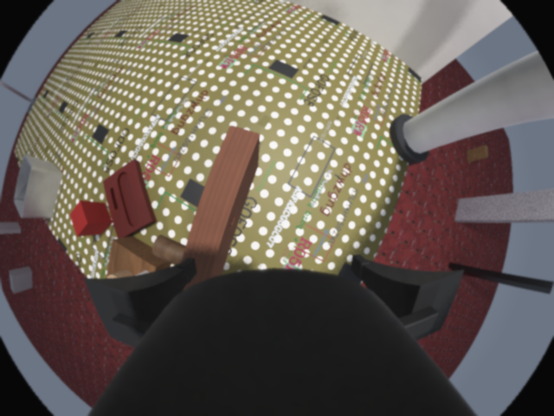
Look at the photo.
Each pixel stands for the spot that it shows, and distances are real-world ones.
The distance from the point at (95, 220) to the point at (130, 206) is 6 centimetres.
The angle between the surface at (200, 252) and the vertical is 90 deg.
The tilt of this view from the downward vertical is 7 deg.
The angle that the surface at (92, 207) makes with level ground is 90 deg.
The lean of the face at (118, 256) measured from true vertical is 90 deg.
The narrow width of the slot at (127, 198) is 2 centimetres.
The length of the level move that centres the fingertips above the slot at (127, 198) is 20 centimetres.
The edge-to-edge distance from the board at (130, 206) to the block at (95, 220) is 1 centimetre.
